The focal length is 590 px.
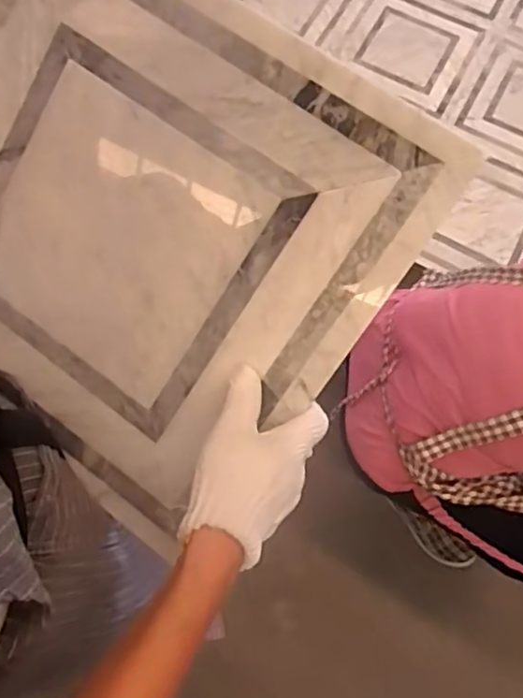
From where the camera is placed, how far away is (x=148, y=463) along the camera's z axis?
0.499 m

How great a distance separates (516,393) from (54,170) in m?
0.682

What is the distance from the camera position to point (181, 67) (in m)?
0.412

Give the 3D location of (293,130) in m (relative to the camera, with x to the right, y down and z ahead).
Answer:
(0.022, -0.154, 0.402)

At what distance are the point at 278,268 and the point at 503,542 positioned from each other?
0.814 metres

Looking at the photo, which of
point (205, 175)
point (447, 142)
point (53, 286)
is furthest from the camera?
point (53, 286)

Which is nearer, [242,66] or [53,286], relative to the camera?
[242,66]

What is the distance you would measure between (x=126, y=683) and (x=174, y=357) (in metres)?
0.213

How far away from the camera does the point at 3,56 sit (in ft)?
1.487

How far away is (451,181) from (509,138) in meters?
1.423

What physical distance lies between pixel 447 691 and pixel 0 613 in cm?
120.8

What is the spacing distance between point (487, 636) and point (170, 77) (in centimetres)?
132.9

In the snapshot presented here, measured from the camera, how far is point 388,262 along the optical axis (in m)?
0.408

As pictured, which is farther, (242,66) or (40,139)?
(40,139)

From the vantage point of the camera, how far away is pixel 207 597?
0.379 m

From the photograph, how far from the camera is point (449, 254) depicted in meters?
1.492

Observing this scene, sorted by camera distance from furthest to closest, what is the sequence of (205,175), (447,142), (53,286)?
1. (53,286)
2. (205,175)
3. (447,142)

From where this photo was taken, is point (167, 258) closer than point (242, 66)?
No

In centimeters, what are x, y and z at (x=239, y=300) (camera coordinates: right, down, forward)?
(-1.6, -3.7, 44.3)

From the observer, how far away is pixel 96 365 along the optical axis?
48.9cm

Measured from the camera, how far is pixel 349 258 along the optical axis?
16.29 inches

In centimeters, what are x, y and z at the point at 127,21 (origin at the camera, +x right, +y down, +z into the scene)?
(-10.0, -24.3, 41.6)

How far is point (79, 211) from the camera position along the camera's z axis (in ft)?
1.545
